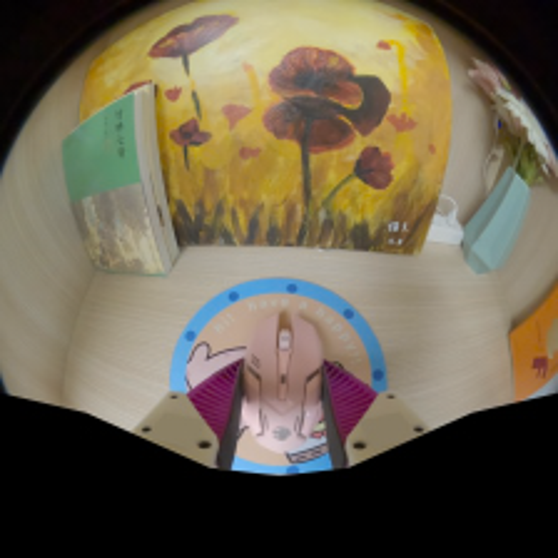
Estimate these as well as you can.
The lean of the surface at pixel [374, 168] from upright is 12 degrees.
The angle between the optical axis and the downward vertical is 35 degrees.
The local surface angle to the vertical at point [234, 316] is 90 degrees.
